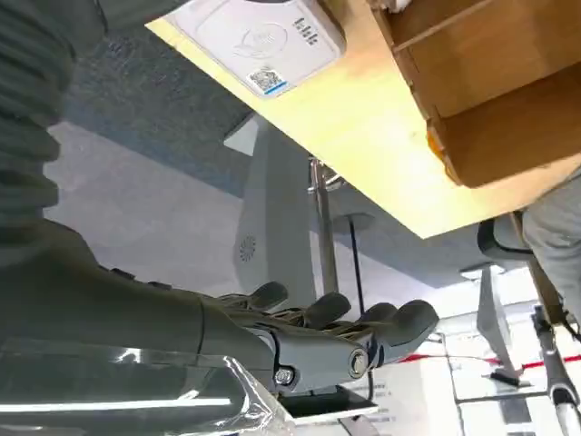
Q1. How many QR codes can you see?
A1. I can see one QR code.

Q2. Which is further into the scene, the surface at <196, 211> or the surface at <548, 120>?
A2. surface at <196, 211>

Q3. Can you tell how far the point @ <253, 36> is from the camera in cm?
A3. 27

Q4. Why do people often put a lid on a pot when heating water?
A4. A lid keeps the heat in, so the water boils sooner.

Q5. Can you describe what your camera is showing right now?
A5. A dark robotic hand reaches across a tilted view of a room, with a light wooden tabletop holding a white device and an open wooden box above a grey floor.

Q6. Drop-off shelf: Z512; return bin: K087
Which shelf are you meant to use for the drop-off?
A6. The drop-off shelf is Z512.

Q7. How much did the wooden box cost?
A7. I can't tell from the picture.

Q8. Of the surface at <213, 111> and the surface at <368, 210>, which lies nearer to the camera?
A8. surface at <213, 111>

